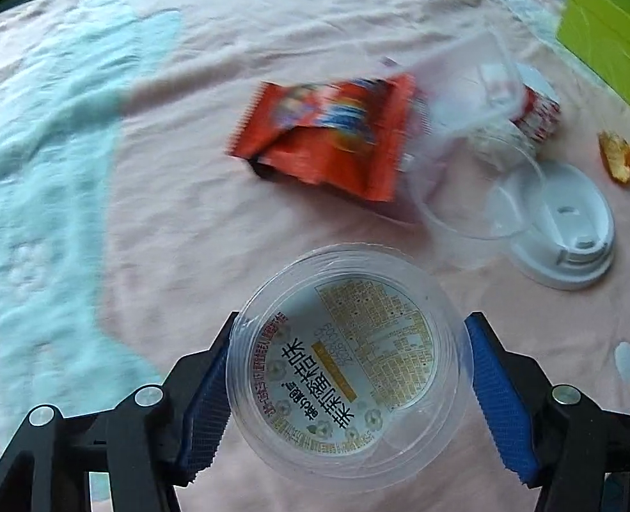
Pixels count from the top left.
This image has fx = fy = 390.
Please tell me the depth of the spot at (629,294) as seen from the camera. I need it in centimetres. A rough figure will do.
19 centimeters.

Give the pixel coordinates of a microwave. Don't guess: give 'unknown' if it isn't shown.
unknown

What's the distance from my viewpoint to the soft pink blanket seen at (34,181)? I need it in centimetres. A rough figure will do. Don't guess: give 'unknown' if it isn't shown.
22 centimeters.

